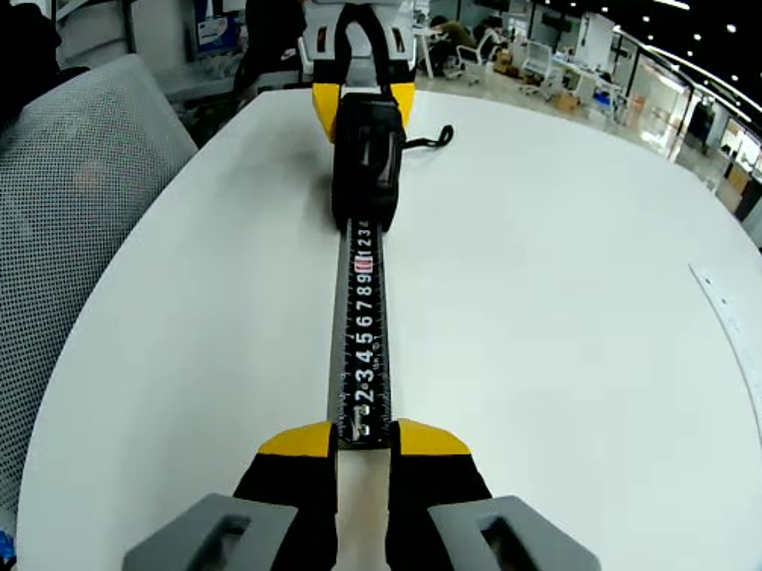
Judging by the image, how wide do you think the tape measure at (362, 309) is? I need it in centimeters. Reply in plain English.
The tape measure at (362, 309) has a width of 2.6cm.

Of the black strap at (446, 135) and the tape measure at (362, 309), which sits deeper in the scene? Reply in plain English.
Of the two, the black strap at (446, 135) and the tape measure at (362, 309), the farther is the black strap.

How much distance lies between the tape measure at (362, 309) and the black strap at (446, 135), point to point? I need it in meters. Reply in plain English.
From the tape measure at (362, 309) to the black strap at (446, 135) it is 0.273m.

